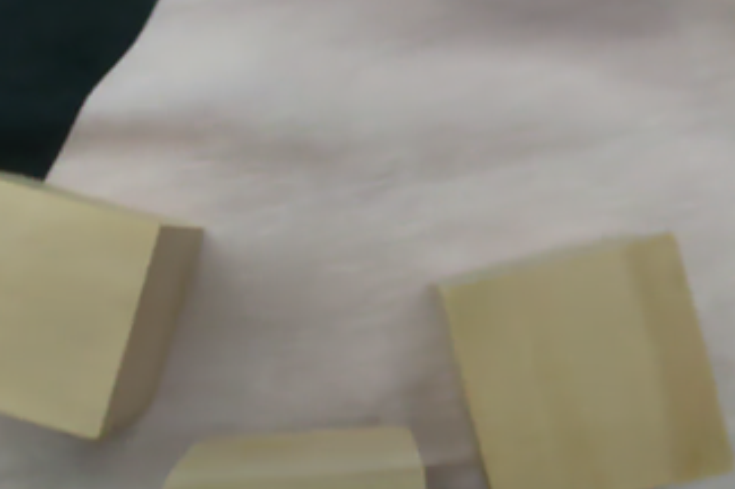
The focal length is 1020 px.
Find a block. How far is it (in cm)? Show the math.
Position in the image: (48, 284)
Edge pixels: (9, 415), (74, 196)
Apparent size = √((74 - 9)² + (415 - 196)²) = 228 px
Real size ≈ 5.9 cm
Distance from the camera = focal length · real size / apparent size = 1020 · 5.9 / 228 = 26.4 cm
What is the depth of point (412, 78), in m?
0.312
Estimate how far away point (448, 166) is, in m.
0.311
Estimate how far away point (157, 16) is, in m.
0.319
